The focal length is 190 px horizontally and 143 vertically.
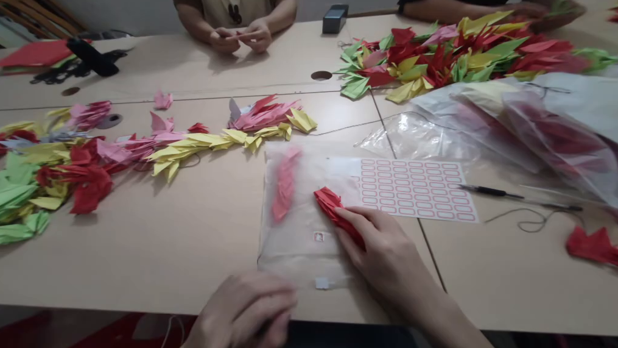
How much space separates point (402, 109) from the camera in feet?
1.314

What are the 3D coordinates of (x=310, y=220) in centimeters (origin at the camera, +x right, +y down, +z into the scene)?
(0.0, 8.7, 28.2)

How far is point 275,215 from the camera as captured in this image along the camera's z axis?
0.890 ft

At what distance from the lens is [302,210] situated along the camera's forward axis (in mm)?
286

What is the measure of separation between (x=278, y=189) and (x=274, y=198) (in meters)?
0.019

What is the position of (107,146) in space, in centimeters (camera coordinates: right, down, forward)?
(-40.1, -7.0, 33.7)

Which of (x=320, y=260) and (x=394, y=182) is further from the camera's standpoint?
(x=394, y=182)

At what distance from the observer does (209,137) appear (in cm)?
34.3

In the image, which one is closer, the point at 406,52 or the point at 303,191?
the point at 303,191

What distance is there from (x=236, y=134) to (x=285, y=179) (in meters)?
0.156

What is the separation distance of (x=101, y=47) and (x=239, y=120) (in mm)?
743

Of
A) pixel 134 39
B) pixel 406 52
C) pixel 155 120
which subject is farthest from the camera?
pixel 134 39

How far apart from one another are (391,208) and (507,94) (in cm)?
27.7

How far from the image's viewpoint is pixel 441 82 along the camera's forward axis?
0.409m

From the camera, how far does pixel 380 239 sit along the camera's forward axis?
21.2 centimetres

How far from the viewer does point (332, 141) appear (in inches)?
14.05

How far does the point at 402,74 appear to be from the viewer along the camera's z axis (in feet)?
1.400

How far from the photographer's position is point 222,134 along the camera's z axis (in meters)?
0.356

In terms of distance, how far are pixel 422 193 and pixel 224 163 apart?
33.1cm

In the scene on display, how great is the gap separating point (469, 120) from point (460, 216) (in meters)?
0.220

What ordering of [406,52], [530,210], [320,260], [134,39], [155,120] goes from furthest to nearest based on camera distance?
[134,39]
[406,52]
[155,120]
[530,210]
[320,260]

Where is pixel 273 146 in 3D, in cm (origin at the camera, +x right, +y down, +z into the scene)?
(-6.4, -6.4, 33.1)
